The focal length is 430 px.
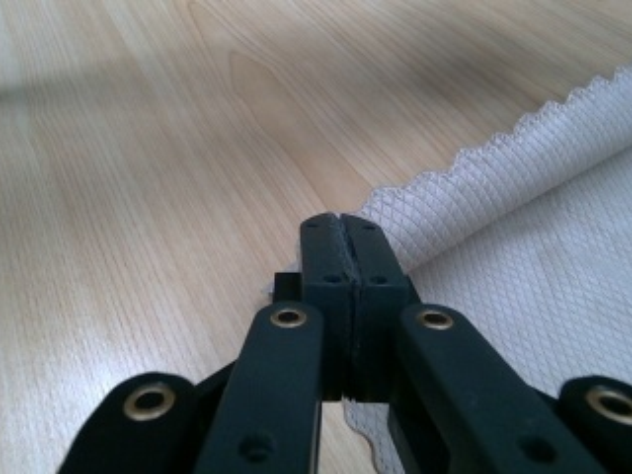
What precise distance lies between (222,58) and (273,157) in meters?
0.077

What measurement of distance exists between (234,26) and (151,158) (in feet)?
0.346

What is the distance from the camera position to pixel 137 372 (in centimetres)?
13.2

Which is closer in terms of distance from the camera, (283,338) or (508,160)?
(283,338)

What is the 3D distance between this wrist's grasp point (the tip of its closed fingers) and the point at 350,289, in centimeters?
3.3

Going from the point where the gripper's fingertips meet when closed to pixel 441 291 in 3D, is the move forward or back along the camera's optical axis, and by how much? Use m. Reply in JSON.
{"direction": "forward", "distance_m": 0.034}

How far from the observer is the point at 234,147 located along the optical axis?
18.7 centimetres

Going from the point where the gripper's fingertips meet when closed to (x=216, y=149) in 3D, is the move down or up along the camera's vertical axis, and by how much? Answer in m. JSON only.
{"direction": "up", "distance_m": 0.045}

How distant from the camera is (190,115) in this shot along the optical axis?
197 mm

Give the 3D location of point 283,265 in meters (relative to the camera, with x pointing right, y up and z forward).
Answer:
(-0.012, -0.010, 0.155)

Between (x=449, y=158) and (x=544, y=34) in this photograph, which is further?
(x=544, y=34)

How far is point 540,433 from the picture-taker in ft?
0.163

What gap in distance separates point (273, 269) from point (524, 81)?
0.164 meters

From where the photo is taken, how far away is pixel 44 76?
0.209m

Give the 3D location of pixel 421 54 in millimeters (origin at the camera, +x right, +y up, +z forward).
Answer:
(56, 97, 230)

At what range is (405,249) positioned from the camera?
0.141 meters

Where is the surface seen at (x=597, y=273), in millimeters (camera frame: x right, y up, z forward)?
(98, -13, 152)

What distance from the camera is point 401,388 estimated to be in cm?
7.5

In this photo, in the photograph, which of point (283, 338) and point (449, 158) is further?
point (449, 158)

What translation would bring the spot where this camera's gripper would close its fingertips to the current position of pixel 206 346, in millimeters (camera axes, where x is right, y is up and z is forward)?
(-40, -29, 25)

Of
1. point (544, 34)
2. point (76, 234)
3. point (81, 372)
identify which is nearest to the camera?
point (81, 372)

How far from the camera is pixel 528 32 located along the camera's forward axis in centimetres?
24.5

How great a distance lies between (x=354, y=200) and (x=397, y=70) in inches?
3.54

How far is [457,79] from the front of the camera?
0.718ft

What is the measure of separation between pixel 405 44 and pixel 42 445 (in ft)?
0.781

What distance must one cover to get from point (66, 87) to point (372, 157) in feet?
0.501

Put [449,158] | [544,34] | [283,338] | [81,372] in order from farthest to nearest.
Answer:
[544,34] > [449,158] > [81,372] > [283,338]
